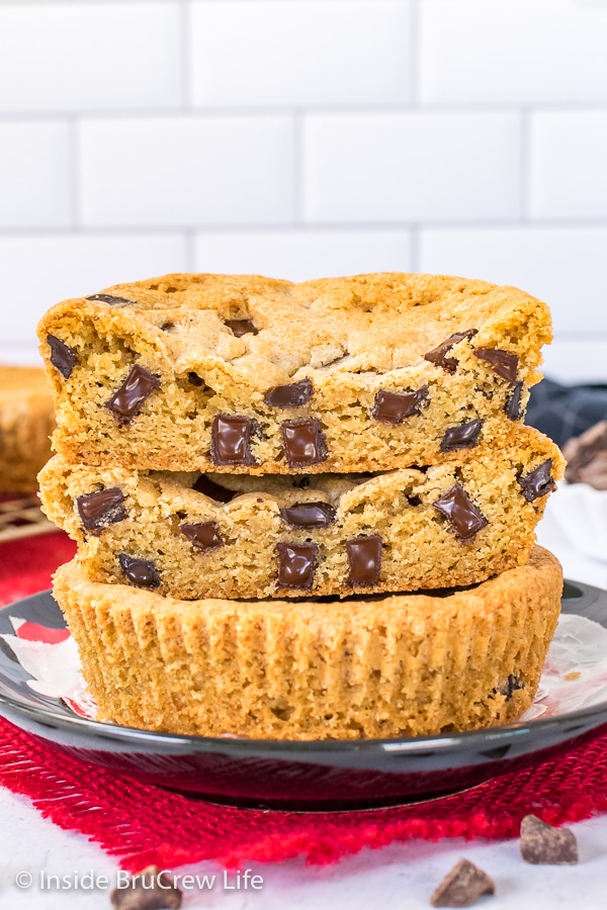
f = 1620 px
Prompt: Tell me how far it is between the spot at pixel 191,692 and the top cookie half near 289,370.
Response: Roughly 75 millimetres.

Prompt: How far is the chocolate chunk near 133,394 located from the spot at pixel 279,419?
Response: That's roughly 32 millimetres.

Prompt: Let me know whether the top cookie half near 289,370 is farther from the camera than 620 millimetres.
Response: Nope

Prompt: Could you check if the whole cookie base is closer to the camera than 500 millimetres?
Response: Yep

